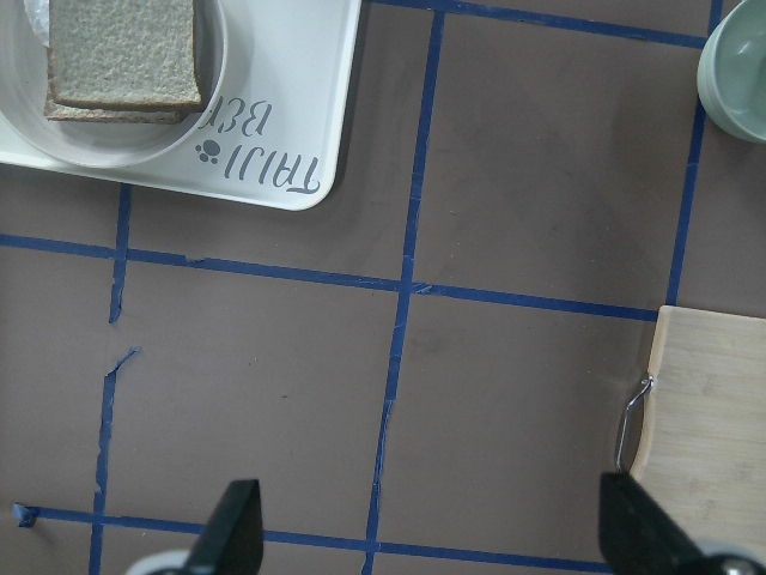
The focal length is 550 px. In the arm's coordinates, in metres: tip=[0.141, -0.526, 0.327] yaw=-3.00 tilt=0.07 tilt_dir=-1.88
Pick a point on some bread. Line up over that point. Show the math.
Bread: pixel (121, 53)
Spot straight below the gripper: (389, 342)
Gap right in the picture ≈ -0.199 m
Gap up in the picture ≈ 0.230 m
Picture right, in the arm's axes = (cos(yaw), sin(yaw)) = (cos(-3.00), sin(-3.00)) = (-0.990, -0.141)
Picture up, in the arm's axes = (-sin(yaw), cos(yaw)) = (0.141, -0.990)
Move = gap right × picture right + gap up × picture up = -0.199 × (-0.990, -0.141) + 0.230 × (0.141, -0.990) = (0.229, -0.200) m
New position = tip + move = (0.141, -0.526) + (0.229, -0.200) = (0.370, -0.726) m
Length of the move = √(0.229² + (-0.200)²) = 0.304 m
Lined up to begin with (within 0.02 m)? 0.304 ≥ 0.02, so no
